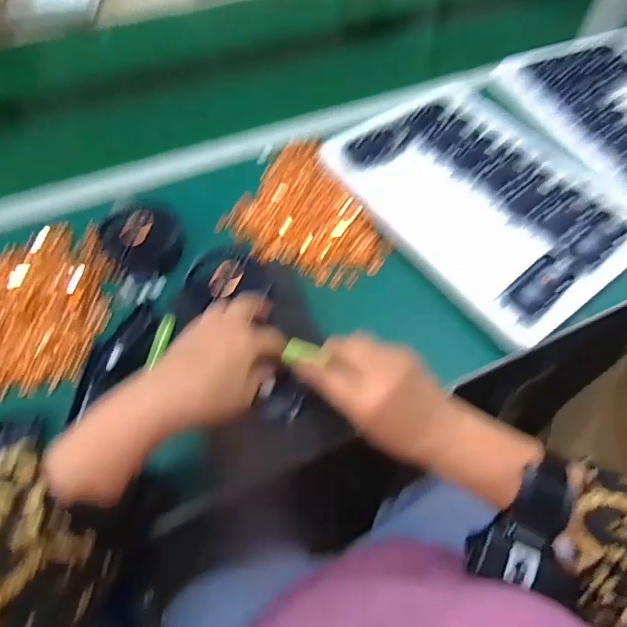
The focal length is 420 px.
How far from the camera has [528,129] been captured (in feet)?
1.82

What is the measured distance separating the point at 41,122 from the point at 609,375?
143.9 centimetres

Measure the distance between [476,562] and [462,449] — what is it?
75 millimetres

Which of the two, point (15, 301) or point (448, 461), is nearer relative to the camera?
point (448, 461)

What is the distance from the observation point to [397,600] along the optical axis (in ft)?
0.99

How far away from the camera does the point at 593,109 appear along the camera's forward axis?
0.58m

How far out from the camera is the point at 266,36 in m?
0.86

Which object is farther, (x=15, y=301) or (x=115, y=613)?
(x=115, y=613)

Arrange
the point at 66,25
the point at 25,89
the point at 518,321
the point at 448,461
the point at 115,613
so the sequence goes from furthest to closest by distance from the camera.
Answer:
1. the point at 25,89
2. the point at 115,613
3. the point at 66,25
4. the point at 518,321
5. the point at 448,461

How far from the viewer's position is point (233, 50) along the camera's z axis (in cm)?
85.2

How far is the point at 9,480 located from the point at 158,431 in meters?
0.08

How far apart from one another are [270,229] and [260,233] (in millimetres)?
13

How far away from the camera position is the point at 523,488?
0.31 metres

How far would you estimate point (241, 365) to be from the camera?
0.31m

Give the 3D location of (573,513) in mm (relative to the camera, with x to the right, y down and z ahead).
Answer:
(182, 139, 299)

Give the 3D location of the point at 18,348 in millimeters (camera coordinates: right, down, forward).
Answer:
(-294, 33, 438)

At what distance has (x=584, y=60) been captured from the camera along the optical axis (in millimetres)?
645

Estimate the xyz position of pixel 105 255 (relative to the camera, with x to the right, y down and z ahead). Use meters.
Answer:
(-0.237, -0.068, 0.493)

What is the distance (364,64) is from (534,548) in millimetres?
1012

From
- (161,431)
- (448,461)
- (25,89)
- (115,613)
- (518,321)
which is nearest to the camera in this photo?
(161,431)

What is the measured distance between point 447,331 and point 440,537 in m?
0.21

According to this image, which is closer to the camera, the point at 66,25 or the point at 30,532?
the point at 30,532

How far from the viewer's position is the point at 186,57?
814 millimetres
